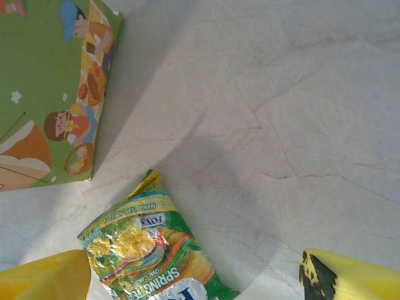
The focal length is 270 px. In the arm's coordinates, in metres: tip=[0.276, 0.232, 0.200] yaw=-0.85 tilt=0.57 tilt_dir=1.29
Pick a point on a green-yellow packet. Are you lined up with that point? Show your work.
Green-yellow packet: pixel (154, 261)
Going straight down, the gripper lands at: (253, 199)
Offset right in the image ≈ -0.099 m
Offset up in the image ≈ -0.064 m
Image right, in the arm's axes = (cos(yaw), sin(yaw)) = (cos(-0.85), sin(-0.85)) = (0.660, -0.751)
Image up, in the arm's axes = (-sin(yaw), cos(yaw)) = (0.751, 0.660)
Move = offset right × image right + offset up × image up = -0.099 × (0.660, -0.751) + (-0.064) × (0.751, 0.660) = (-0.113, 0.032) m
Target = tip + move = (0.276, 0.232) + (-0.113, 0.032) = (0.163, 0.264) m
Distance to move = √((-0.113)² + 0.032²) = 0.117 m
Lined up (within 0.02 m)? 0.117 ≥ 0.02, so no
